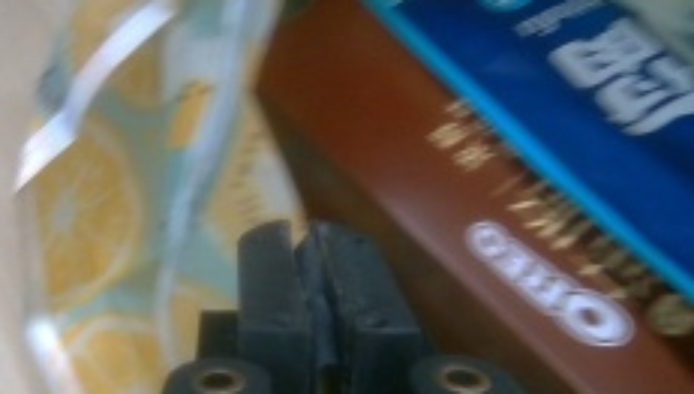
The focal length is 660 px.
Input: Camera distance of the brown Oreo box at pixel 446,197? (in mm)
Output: That's 175 millimeters.
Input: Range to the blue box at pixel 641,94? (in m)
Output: Around 0.191 meters.
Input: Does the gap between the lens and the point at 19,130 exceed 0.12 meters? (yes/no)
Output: yes
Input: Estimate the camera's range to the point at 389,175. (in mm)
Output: 178 millimeters from the camera.
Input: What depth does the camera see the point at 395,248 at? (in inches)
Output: Approximately 6.9 inches.
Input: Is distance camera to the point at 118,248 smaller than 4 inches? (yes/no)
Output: no
